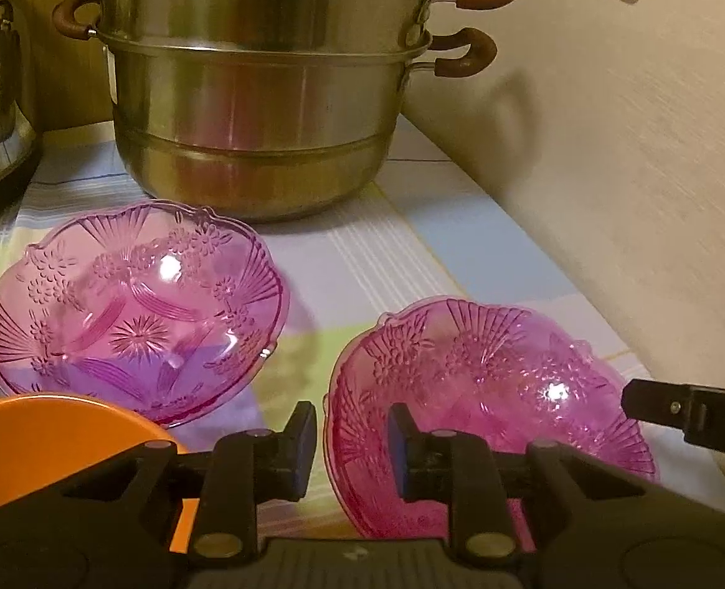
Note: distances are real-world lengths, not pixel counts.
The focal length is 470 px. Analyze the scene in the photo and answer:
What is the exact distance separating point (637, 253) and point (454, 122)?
284 mm

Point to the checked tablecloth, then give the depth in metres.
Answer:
(397, 261), 0.371 metres

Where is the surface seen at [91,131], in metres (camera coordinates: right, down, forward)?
(-0.312, -0.190, 0.445)

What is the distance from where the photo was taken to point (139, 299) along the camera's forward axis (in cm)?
29.1

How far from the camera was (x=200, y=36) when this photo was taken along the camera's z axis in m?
0.250

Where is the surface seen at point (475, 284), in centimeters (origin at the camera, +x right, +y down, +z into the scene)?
(9.2, -0.9, 36.9)

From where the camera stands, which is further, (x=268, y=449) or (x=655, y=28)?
(x=655, y=28)

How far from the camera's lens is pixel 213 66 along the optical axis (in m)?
0.263

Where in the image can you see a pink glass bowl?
[136, 310]

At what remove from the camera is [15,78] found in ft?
0.982

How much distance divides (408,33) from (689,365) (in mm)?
337

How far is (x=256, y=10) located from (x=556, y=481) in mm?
286

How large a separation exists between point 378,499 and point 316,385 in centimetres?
9.5

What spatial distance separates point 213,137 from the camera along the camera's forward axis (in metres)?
0.296

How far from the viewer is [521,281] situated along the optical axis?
0.383m

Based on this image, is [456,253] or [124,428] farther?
[456,253]

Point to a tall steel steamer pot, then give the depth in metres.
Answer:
[268,86], 0.278 metres

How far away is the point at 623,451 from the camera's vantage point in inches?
8.63

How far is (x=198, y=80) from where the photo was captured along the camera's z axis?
26.9 cm
